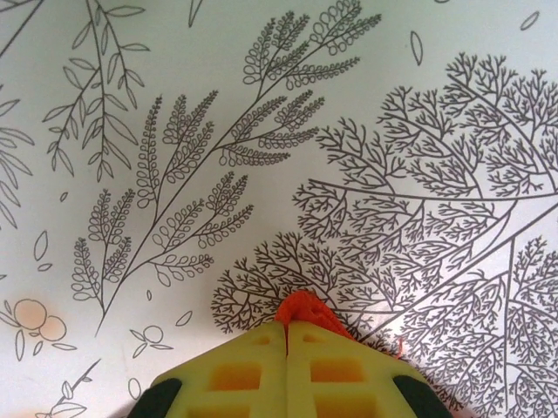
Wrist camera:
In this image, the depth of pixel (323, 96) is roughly 0.082 metres.
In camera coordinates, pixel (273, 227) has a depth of 0.089 metres.
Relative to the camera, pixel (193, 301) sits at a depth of 0.095 metres.
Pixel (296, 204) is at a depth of 0.088 metres.
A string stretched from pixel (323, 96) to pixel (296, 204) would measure 0.027 metres.
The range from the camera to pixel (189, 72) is 0.082 metres.
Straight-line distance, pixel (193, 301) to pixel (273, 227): 0.031 metres.
